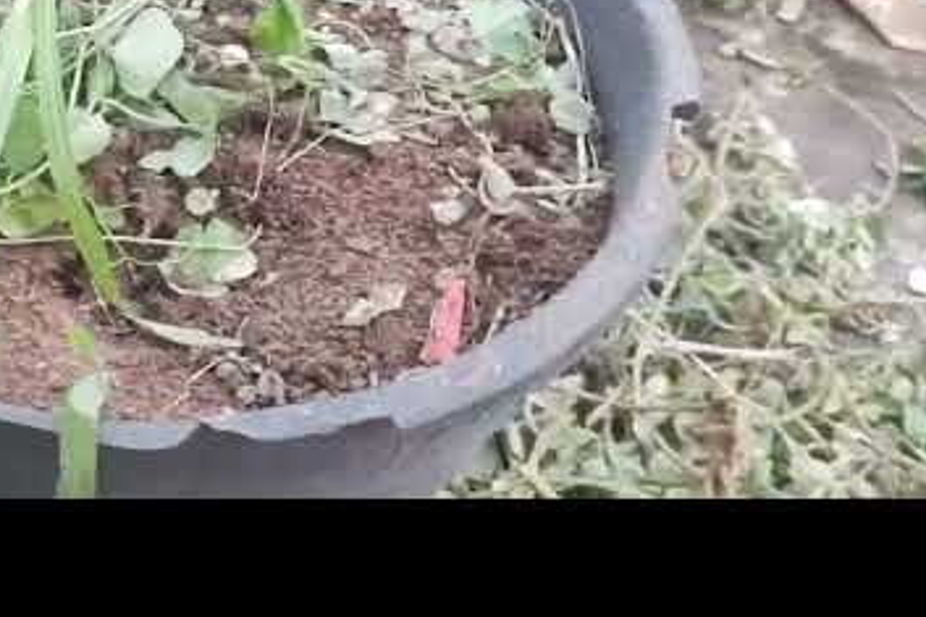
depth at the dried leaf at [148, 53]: 123cm.
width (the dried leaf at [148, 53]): 3cm.
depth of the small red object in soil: 120cm.
